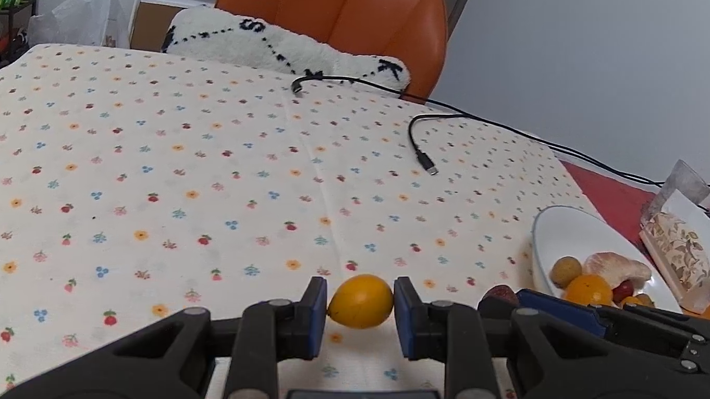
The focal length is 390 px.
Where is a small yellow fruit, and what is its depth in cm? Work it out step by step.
Position in the image: (362, 303)
Opposite edges: (350, 327), (376, 276)
Size in pixels = √((376 − 350)² + (327 − 276)²) = 57 px
Real size ≈ 2.3 cm
Depth = focal length × real size ÷ size in pixels = 390 × 2.3 ÷ 57 = 15.7 cm
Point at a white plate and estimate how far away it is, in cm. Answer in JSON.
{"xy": [562, 231], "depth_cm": 31.9}
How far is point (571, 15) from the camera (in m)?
1.058
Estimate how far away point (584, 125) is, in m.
1.012
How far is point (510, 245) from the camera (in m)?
0.318
